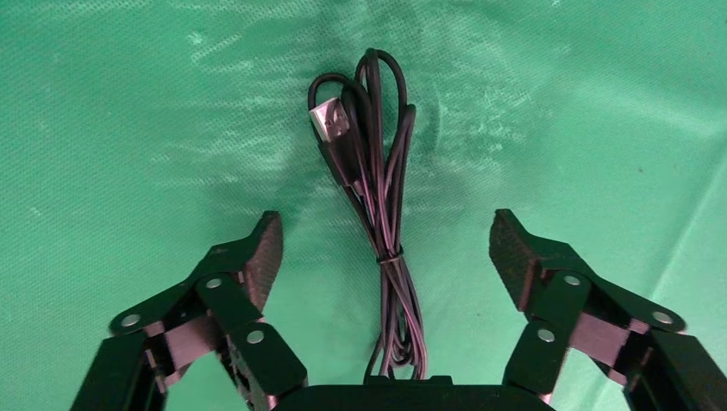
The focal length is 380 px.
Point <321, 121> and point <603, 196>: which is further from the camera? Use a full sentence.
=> Between point <321, 121> and point <603, 196>, the one lying at greater depth is point <603, 196>.
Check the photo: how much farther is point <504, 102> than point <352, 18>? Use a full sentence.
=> Relative to the camera, point <504, 102> is deeper than point <352, 18> by 0.021 meters.
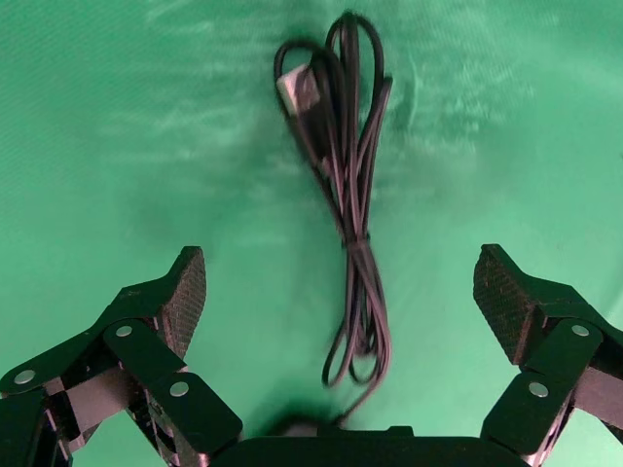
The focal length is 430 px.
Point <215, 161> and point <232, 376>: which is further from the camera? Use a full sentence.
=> Between point <215, 161> and point <232, 376>, the one lying at greater depth is point <232, 376>.
